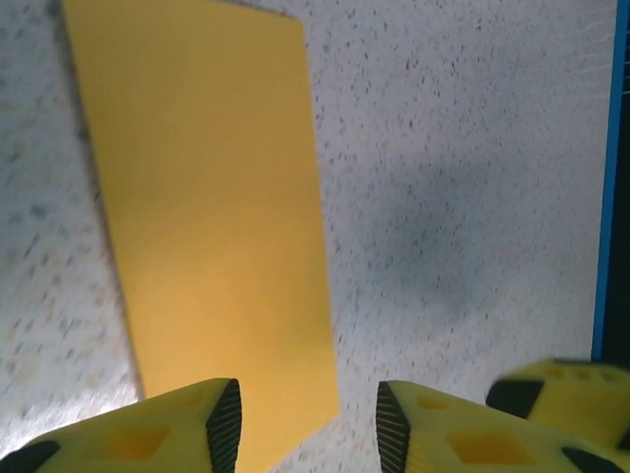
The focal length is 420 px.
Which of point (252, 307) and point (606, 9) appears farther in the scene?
point (606, 9)

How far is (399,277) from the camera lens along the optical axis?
0.811ft

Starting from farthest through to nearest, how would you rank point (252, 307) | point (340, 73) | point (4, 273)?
point (340, 73), point (252, 307), point (4, 273)

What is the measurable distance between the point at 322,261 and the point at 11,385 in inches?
5.07

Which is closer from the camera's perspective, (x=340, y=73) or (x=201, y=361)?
(x=201, y=361)

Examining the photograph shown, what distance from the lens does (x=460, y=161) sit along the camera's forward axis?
0.283 meters

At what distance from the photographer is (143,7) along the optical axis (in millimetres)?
138

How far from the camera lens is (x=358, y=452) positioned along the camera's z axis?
0.772 feet

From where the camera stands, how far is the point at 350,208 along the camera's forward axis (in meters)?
0.214

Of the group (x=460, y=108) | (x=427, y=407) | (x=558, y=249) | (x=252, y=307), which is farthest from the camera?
(x=558, y=249)

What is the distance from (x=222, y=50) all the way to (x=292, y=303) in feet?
0.358

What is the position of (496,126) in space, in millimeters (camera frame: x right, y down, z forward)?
(133, -80, 314)

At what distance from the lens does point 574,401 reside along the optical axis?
185 millimetres

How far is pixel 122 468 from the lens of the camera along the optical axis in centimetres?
5.6

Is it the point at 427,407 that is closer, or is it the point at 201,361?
the point at 427,407

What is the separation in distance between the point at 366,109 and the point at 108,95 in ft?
0.412

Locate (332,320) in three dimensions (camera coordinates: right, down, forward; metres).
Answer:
(0.009, 0.042, 0.212)

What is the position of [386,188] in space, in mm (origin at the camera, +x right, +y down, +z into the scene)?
(39, -26, 232)

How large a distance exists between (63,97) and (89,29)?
0.075 feet

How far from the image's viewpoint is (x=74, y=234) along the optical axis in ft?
0.424

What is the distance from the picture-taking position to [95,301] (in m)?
0.135

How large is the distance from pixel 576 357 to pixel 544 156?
267mm
